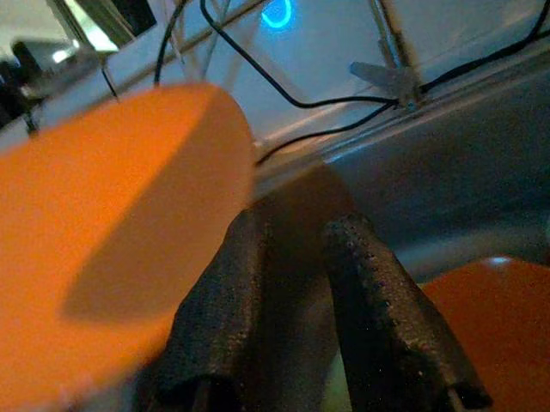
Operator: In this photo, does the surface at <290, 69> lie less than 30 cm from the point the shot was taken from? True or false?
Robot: False
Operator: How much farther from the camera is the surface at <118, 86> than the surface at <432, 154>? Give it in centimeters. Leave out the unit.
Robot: 10.3
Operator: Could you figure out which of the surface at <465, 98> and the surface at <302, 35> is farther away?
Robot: surface at <302, 35>
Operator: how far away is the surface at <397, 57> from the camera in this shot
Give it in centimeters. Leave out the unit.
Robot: 41.6
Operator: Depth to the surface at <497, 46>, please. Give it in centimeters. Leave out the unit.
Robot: 41.7
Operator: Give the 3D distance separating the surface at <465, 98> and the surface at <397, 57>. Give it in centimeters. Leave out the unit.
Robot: 9.5
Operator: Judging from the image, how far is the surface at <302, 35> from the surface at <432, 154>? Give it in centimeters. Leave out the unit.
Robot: 22.2
